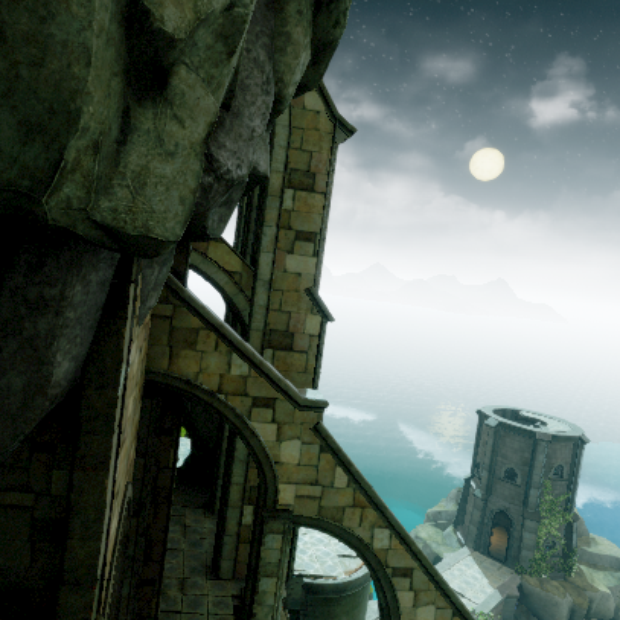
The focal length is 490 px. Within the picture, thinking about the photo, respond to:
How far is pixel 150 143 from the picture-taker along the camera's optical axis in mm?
5885

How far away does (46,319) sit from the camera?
243 inches

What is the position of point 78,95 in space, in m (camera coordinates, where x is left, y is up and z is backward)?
(2.51, 2.32, -4.89)

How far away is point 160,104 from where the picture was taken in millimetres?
5868

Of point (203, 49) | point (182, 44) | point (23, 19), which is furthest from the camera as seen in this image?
point (203, 49)

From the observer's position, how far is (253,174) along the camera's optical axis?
9260mm

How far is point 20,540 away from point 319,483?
7171 millimetres

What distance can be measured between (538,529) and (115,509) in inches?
1409

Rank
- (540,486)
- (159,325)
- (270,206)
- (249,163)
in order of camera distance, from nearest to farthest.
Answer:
(249,163)
(159,325)
(270,206)
(540,486)

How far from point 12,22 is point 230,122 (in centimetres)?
380

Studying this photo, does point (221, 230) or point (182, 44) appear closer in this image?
point (182, 44)

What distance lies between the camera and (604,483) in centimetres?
8736

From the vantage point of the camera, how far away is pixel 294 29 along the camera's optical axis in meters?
8.72

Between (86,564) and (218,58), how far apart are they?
792 cm

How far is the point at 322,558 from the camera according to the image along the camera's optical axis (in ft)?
63.3

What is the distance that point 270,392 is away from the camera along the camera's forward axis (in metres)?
12.1

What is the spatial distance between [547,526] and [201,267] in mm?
33233

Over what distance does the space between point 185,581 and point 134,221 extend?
47.5 feet

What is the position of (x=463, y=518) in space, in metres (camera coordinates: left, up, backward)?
(-11.96, -16.64, -41.70)

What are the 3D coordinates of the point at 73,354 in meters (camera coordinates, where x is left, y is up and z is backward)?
(3.49, -0.64, -6.82)

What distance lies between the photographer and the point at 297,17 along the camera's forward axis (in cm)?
869

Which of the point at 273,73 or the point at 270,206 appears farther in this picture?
the point at 270,206

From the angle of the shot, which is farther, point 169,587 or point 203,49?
point 169,587
